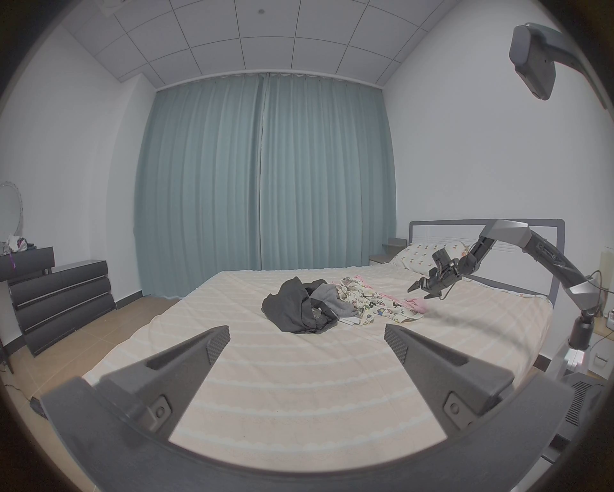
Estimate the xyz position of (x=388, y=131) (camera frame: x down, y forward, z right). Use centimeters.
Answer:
(-152.8, 182.1, 111.1)

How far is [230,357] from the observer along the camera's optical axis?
39.5 cm

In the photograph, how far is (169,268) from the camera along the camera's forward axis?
1.615 metres

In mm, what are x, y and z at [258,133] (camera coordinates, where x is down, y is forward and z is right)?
(-1262, 1610, -536)

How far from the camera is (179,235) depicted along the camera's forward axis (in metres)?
1.600

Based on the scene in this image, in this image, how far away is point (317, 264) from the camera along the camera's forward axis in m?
1.846

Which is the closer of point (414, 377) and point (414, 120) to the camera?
point (414, 377)

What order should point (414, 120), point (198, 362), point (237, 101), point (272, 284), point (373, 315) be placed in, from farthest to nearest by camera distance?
point (237, 101)
point (414, 120)
point (272, 284)
point (373, 315)
point (198, 362)

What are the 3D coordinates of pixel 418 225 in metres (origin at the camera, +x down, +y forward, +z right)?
(-0.211, 1.532, 1.187)

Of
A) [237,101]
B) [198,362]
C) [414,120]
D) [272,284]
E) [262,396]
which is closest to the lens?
[198,362]

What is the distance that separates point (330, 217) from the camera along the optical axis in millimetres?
1824

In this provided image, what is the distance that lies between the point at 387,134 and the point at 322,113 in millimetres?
910

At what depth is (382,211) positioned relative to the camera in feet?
6.329

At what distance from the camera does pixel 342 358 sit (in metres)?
0.404

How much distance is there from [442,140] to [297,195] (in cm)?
155.8

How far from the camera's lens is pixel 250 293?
2.956ft

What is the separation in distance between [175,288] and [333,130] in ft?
8.809

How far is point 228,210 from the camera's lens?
165.4cm

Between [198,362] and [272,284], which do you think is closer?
[198,362]

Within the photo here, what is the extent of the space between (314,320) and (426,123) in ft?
6.700

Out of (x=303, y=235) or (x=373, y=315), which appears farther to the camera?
(x=303, y=235)

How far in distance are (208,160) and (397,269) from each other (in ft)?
7.253

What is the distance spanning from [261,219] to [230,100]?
1.578 m
